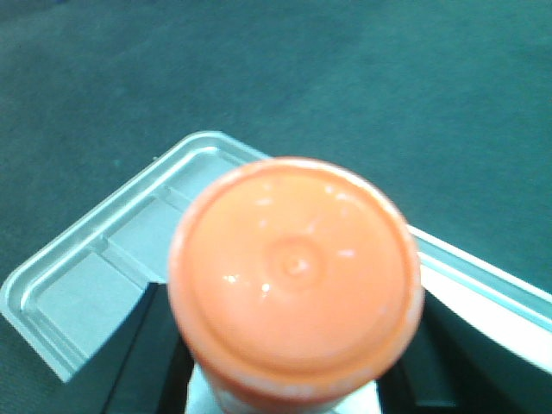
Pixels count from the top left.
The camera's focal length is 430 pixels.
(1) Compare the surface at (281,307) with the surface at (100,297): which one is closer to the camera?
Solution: the surface at (281,307)
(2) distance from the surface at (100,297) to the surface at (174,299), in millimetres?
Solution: 149 mm
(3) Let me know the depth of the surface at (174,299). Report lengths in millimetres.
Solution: 73 mm
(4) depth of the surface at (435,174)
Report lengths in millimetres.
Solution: 246 mm
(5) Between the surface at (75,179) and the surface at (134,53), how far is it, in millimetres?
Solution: 145 mm
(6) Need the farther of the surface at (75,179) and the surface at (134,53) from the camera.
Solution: the surface at (134,53)
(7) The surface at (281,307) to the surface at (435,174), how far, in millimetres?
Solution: 198 mm
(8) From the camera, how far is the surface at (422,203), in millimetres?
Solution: 234 mm
